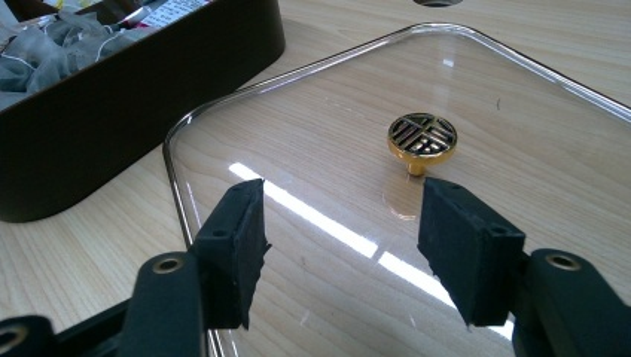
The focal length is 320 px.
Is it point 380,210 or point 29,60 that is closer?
point 380,210

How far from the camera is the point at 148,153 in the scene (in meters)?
0.215

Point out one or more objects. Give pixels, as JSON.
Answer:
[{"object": "clear glass lid", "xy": [520, 95]}]

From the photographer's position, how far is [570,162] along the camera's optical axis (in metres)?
0.172

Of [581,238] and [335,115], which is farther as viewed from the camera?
[335,115]

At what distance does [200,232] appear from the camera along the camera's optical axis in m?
0.071

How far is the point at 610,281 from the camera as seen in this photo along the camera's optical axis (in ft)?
0.432

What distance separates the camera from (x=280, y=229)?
0.165 m

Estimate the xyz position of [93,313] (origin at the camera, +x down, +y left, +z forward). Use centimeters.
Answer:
(6.2, 10.2, 14.7)

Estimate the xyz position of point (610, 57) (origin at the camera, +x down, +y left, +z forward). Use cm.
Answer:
(-8.5, -20.8, 22.6)

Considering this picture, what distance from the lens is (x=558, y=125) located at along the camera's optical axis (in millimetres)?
189

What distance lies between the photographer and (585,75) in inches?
8.52

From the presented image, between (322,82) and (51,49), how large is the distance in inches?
7.07

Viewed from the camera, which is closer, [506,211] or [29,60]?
[506,211]

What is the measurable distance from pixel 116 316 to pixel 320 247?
0.337 feet

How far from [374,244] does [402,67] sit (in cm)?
15.1

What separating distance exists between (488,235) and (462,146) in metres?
0.133

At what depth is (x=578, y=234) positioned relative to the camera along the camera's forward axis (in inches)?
5.76
